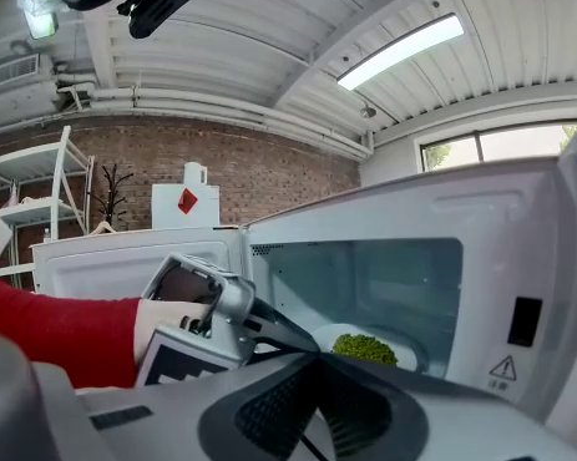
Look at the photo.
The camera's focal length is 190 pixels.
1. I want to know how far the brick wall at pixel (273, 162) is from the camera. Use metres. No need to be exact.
~2.5 m
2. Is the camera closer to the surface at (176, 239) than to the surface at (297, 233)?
no
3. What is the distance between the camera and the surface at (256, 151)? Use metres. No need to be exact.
~2.4 m
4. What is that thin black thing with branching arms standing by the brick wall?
It looks like a coat rack.
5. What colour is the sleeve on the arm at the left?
Red
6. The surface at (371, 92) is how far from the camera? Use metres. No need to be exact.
~2.0 m
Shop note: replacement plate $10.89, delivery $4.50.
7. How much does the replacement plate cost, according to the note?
The replacement plate costs $10.89.
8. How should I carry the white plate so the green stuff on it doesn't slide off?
Keep it level, move slowly
